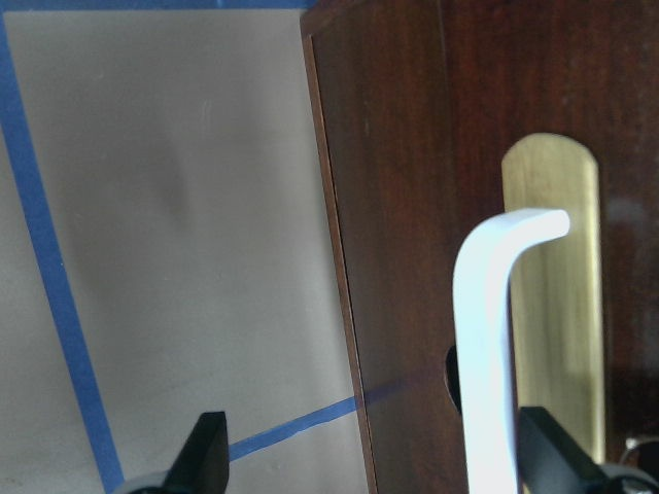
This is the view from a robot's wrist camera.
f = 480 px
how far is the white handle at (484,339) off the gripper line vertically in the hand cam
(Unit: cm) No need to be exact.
up by 4
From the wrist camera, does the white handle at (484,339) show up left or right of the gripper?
right
